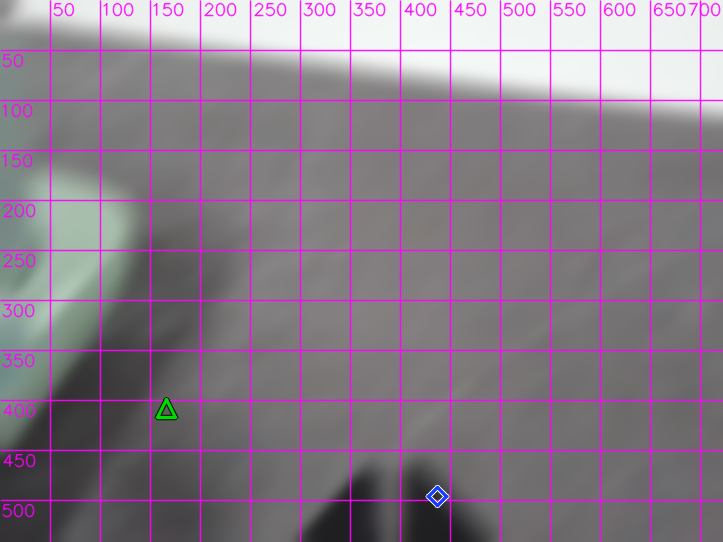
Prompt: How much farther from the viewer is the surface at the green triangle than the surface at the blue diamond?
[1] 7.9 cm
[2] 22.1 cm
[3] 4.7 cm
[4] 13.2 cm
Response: 2

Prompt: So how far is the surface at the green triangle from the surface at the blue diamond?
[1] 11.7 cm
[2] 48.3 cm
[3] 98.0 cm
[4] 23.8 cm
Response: 4

